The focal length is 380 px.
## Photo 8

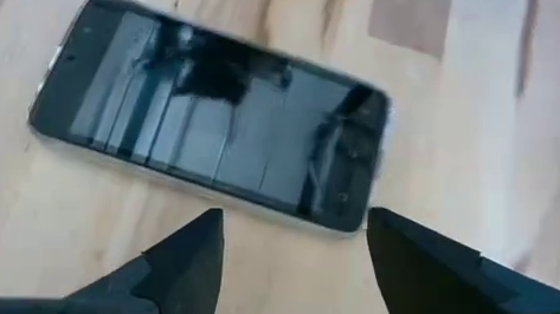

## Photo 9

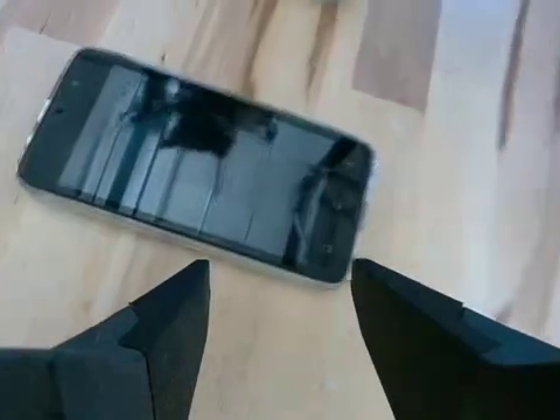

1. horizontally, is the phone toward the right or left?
Left.
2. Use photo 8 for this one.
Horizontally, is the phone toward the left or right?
Left.
